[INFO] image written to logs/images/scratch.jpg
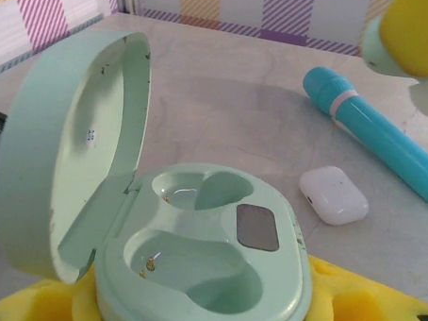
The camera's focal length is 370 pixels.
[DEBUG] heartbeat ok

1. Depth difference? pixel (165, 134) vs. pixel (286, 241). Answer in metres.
0.337 m
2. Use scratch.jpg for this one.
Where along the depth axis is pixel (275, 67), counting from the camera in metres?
0.540 m
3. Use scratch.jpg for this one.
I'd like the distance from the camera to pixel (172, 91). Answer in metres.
0.484 m
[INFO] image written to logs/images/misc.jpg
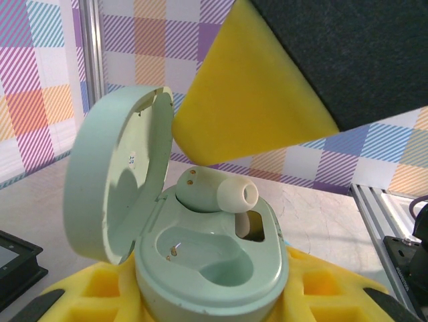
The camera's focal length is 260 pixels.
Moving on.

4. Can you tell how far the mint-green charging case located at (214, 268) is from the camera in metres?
0.065 m
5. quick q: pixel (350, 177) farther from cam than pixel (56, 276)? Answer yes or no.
yes
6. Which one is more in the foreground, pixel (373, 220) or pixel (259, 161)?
pixel (373, 220)
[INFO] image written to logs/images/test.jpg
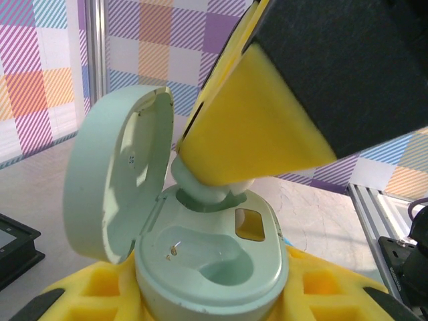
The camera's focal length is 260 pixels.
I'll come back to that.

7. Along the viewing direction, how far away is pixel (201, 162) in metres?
0.073 m
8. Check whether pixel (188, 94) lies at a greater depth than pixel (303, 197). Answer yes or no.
yes
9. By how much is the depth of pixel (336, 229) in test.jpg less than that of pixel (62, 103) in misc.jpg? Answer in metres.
0.170 m
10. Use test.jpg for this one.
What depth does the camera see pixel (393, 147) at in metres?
0.617 m
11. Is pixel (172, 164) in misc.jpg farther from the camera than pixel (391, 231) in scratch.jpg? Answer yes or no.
yes
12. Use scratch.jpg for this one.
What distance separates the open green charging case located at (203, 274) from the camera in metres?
0.070 m
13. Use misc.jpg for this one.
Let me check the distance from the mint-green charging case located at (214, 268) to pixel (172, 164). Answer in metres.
0.627 m
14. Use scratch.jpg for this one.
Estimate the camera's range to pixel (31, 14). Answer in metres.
0.571 m
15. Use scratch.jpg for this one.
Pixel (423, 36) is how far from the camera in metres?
0.071 m
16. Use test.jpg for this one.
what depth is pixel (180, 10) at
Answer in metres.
0.633 m
